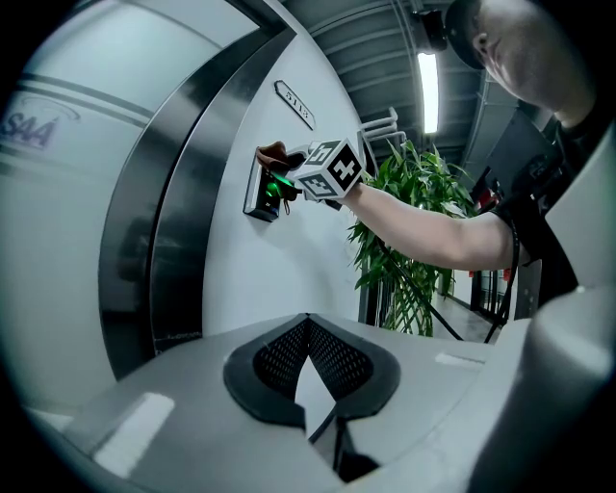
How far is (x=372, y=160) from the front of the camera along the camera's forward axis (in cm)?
148.3

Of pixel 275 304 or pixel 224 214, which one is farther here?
pixel 275 304

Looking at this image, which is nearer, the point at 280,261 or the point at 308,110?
the point at 280,261

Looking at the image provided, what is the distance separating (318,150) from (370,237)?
48.5cm

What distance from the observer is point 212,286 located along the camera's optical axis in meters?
0.242

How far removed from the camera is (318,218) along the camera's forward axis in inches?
21.87

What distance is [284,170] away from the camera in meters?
0.280

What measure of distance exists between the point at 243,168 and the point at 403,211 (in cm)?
35.5

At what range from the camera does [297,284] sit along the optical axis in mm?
443

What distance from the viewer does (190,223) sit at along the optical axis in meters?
0.191

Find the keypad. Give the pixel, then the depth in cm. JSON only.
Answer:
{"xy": [262, 192], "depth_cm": 30.9}

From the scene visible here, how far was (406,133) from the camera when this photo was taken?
5.600ft

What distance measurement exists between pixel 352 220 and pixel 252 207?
0.720 m

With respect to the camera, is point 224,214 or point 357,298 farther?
point 357,298

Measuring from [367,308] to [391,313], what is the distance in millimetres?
561

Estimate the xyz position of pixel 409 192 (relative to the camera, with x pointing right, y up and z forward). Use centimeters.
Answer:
(41.6, 21.7, 50.7)

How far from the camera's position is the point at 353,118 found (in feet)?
4.259

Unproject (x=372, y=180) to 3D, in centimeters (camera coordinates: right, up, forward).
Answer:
(32.2, 32.1, 65.4)

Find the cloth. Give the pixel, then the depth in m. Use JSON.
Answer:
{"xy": [273, 155], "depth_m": 0.266}
